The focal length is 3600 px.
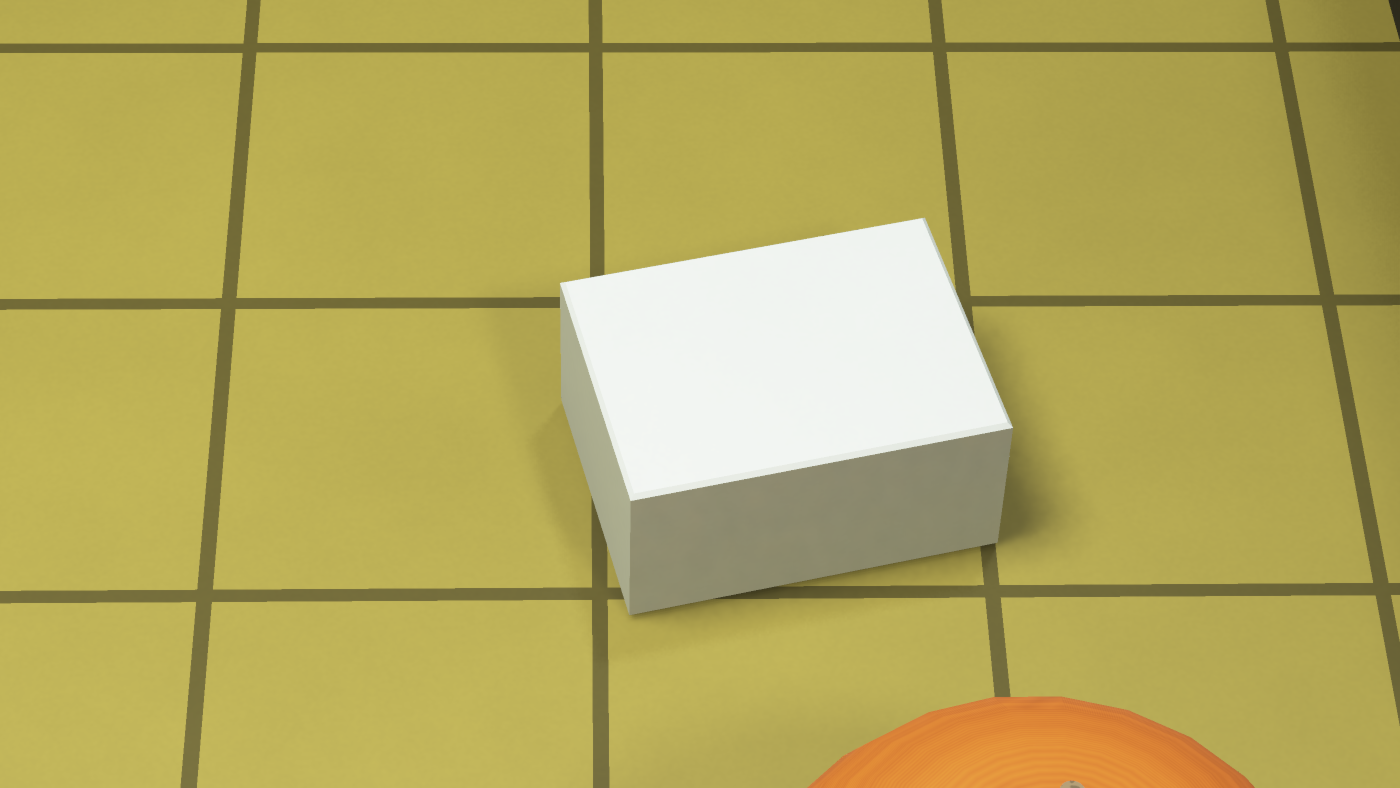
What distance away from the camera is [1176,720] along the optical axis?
43.3 cm

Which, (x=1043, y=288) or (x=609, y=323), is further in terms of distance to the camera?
(x=1043, y=288)

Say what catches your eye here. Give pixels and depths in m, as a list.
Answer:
- block [781,414]: 0.433 m

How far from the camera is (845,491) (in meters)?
0.434

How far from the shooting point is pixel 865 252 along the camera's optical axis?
451 millimetres

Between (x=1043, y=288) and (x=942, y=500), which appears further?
(x=1043, y=288)

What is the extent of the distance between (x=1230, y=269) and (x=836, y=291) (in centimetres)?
6.5

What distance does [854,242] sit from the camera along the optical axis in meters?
0.452

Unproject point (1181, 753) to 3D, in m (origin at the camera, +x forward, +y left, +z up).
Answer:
(0.363, -0.048, -0.036)

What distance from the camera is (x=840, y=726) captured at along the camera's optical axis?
43.2cm

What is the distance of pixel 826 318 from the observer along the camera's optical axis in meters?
0.443

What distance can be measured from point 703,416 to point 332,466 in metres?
0.053

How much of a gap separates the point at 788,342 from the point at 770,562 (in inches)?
1.06

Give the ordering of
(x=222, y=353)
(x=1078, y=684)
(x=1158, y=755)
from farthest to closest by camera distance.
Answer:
1. (x=222, y=353)
2. (x=1078, y=684)
3. (x=1158, y=755)

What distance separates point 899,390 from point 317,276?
87 mm

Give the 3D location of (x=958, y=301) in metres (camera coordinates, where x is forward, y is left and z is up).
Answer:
(0.446, -0.032, 0.011)

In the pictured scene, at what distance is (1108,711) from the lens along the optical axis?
0.370 m

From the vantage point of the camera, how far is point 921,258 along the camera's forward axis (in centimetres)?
45.0
